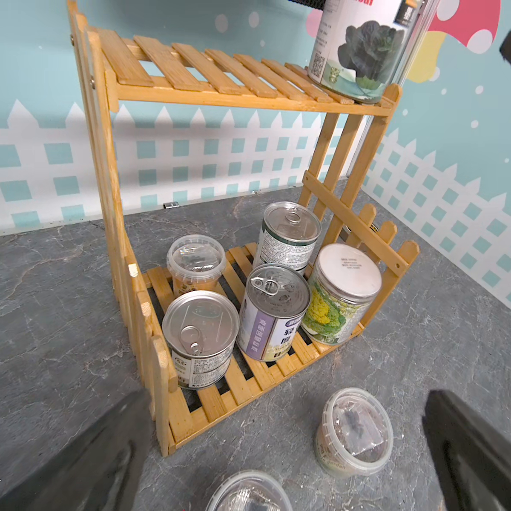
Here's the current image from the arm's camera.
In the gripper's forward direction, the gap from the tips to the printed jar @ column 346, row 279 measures 22.3 cm.
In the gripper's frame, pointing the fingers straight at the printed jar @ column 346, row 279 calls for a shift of 7.4 cm right and 9.6 cm down.
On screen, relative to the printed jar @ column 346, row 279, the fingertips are lower.
